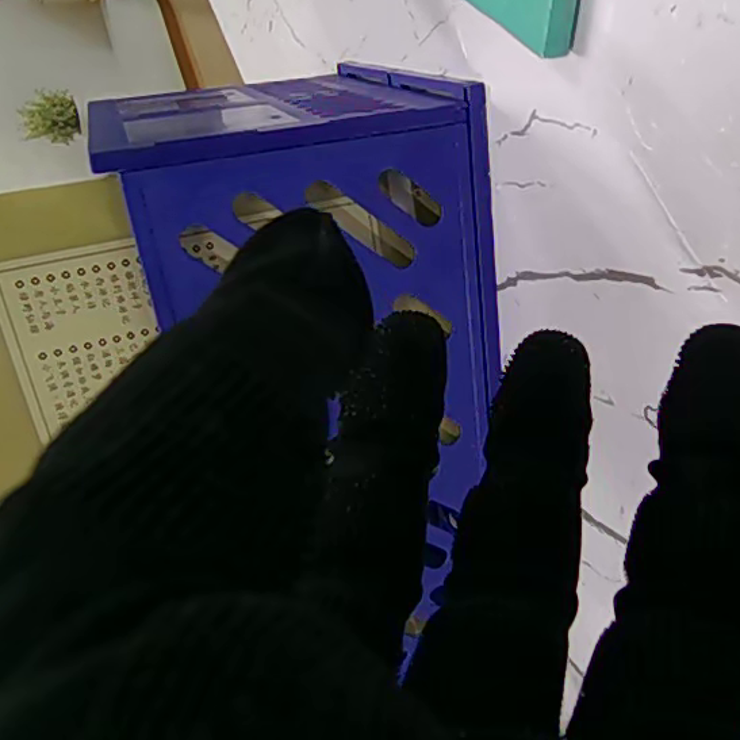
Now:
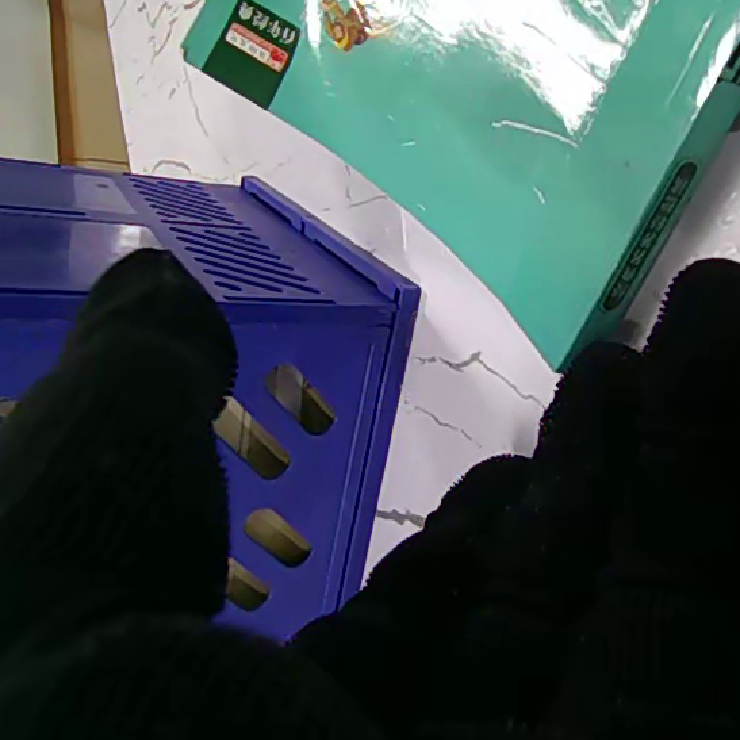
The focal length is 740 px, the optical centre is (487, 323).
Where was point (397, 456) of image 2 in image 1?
[500, 228]
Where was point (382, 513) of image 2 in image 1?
[500, 282]
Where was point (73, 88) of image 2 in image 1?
[196, 68]
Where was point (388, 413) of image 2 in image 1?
[485, 198]
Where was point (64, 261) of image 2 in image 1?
[211, 125]
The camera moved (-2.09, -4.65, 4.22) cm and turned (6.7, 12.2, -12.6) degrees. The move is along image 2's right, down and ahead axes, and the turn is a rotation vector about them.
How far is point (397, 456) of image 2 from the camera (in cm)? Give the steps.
Match in image 1: (500, 228)
Lens distortion: small
Corrected for the turn = (500, 228) rotated by (-6.7, -12.2, 12.6) degrees = (353, 302)
Parallax in y = 302 - 456 = -154 px
Pixels from centre = 302 - 323 = -21 px
Depth = (focal length · move down - pixels from centre · move ahead) / parallax = (740 · (-4.65) - (-21) · 4.22) / (-154) = (-3441 - (-88.62)) / (-154) = -3352.38 / (-154) = 21.8 cm
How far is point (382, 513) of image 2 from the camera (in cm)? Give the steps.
Match in image 1: (500, 282)
Lens distortion: small
Corrected for the turn = (500, 282) rotated by (-6.7, -12.2, 12.6) degrees = (341, 355)
Parallax in y = 355 - 513 = -158 px
Pixels from centre = 355 - 323 = 32 px
Depth = (focal length · move down - pixels from centre · move ahead) / parallax = (740 · (-4.65) - 32 · 4.22) / (-158) = (-3441 - 135.04) / (-158) = -3576.04 / (-158) = 22.6 cm
